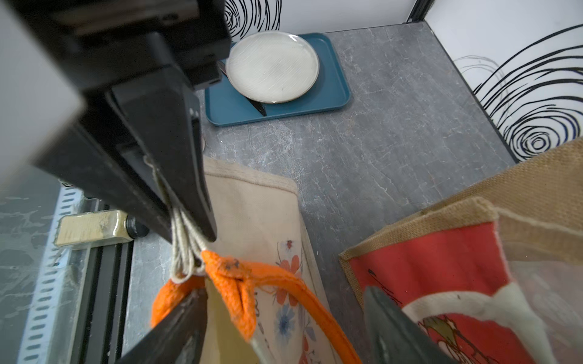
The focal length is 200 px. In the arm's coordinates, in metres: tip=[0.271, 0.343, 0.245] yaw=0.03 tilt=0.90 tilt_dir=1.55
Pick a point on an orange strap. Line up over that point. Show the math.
Orange strap: at (235, 276)
Spot straight below the gripper: (277, 287)
Offset right in the image ~ -0.022 m
Offset up in the image ~ 0.008 m
Image right, in the arm's axes = (cos(yaw), sin(yaw)) = (cos(0.03), sin(0.03)) = (1.000, 0.030)
Image up, in the arm's axes = (-sin(yaw), cos(yaw)) = (-0.030, 1.000)
Move = offset right * image right + offset up * image up = -0.022 * (1.000, 0.030) + 0.008 * (-0.030, 1.000) = (-0.022, 0.007) m
New position = tip + move = (0.271, 0.343) + (-0.022, 0.007) = (0.249, 0.350) m
Distance to move = sqrt((-0.022)**2 + 0.007**2) = 0.023 m
Lined up to begin with (within 0.02 m)? 0.023 >= 0.02, so no
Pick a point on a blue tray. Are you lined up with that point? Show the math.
Blue tray: at (229, 109)
Spot straight below the gripper: (277, 287)
Offset right in the image ~ -0.107 m
Offset up in the image ~ 0.313 m
Image right, in the arm's axes = (cos(yaw), sin(yaw)) = (cos(0.03), sin(0.03)) = (1.000, 0.030)
Image up, in the arm's axes = (-sin(yaw), cos(yaw)) = (-0.030, 1.000)
Move = offset right * image right + offset up * image up = -0.107 * (1.000, 0.030) + 0.313 * (-0.030, 1.000) = (-0.116, 0.310) m
New position = tip + move = (0.271, 0.343) + (-0.116, 0.310) = (0.155, 0.653) m
Distance to move = sqrt((-0.116)**2 + 0.310**2) = 0.331 m
Lined up (within 0.02 m)? 0.331 >= 0.02, so no
